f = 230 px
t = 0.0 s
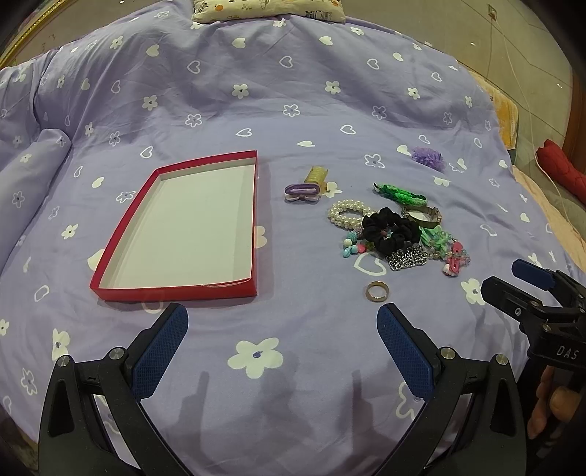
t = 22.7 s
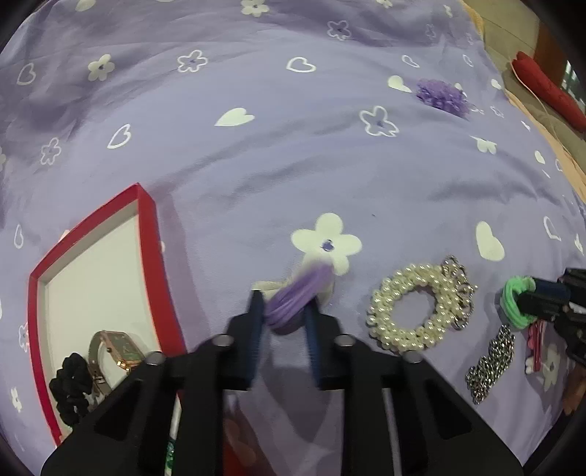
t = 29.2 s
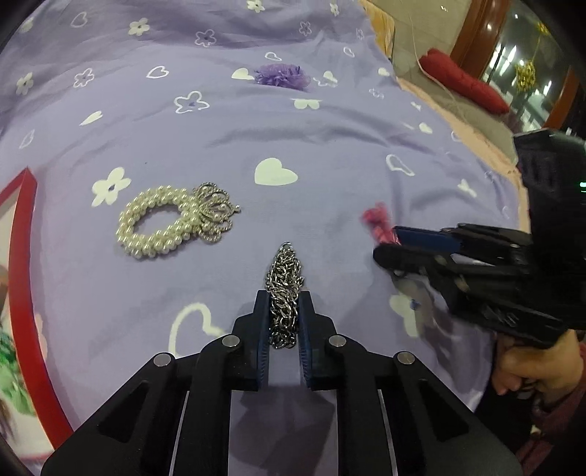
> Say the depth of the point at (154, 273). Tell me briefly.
It's about 12.4 cm away.
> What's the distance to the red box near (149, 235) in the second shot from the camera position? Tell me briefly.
Roughly 14.1 cm from the viewpoint.
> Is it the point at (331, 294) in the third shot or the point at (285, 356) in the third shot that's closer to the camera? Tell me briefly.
The point at (285, 356) in the third shot, by the look of it.
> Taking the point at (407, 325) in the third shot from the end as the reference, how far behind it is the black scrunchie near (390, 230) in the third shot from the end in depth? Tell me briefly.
Close to 17.0 cm.
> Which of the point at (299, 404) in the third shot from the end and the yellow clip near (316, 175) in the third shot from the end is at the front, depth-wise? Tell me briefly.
the point at (299, 404) in the third shot from the end
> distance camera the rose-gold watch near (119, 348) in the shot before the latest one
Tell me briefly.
It's roughly 10.6 cm from the lens.
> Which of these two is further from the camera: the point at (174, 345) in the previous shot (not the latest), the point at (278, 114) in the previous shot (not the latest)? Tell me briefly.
The point at (278, 114) in the previous shot (not the latest) lies farther out.
